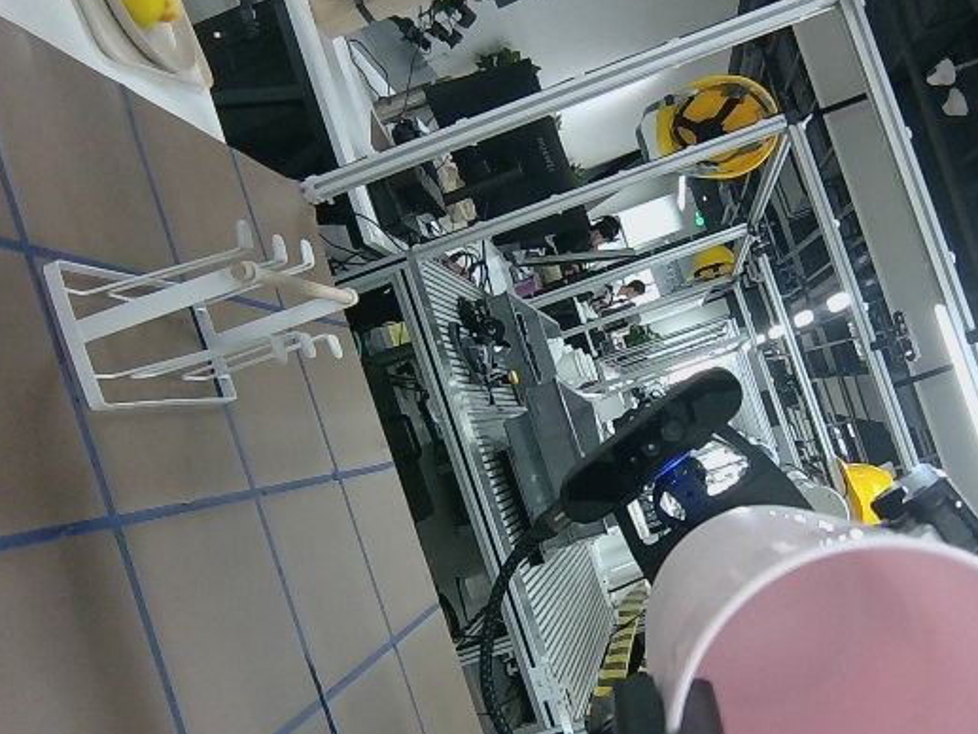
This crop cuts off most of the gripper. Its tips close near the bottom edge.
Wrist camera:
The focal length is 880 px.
Only counting the approach direction, the pale pink IKEA cup at pixel (884, 670) is forward of the fingertip plane by 4.2 centimetres.
Relative to the jaws, the side-to-side position of the pale pink IKEA cup at pixel (884, 670) is 5.4 centimetres right.
